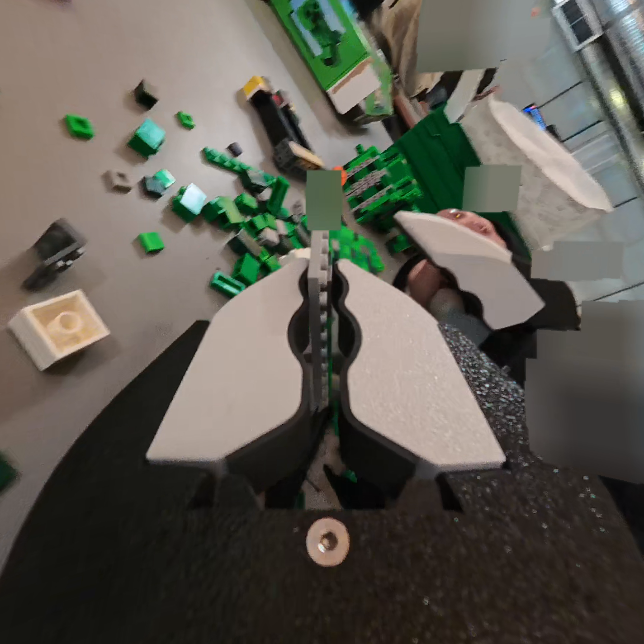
distance camera the grey plate at (321, 305)
Roughly is fine.
Around 12 centimetres.
Order the spot at (394, 100) and the spot at (259, 5) by distance to the camera: which is closest?
Going with the spot at (259, 5).
depth of the spot at (143, 387)
Roughly is fine.
Close to 8 centimetres.
How far off is the grey plate at (321, 305) from the spot at (259, 5)? Roughly is fine.
That's roughly 47 centimetres.
Tell which is farther away: the spot at (208, 19) or the spot at (39, 96).
I'd go with the spot at (208, 19).
What's the spatial distance between the spot at (39, 96) and the spot at (97, 86)? Roughly is fine.
About 3 centimetres apart.
